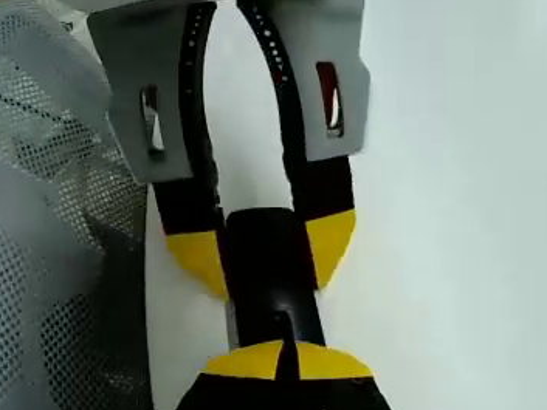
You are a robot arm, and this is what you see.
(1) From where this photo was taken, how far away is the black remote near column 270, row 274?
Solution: ~16.4 cm.
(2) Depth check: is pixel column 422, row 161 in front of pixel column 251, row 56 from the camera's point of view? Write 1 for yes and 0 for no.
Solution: 1
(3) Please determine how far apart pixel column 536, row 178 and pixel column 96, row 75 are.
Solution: ~34.6 cm.
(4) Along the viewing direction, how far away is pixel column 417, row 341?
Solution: ~14.4 cm.
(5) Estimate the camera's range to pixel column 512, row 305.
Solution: ~14.3 cm.
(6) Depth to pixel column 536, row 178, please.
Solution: ~18.5 cm.
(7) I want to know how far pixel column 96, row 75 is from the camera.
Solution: ~21.3 cm.
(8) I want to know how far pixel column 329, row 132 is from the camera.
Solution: ~12.5 cm.
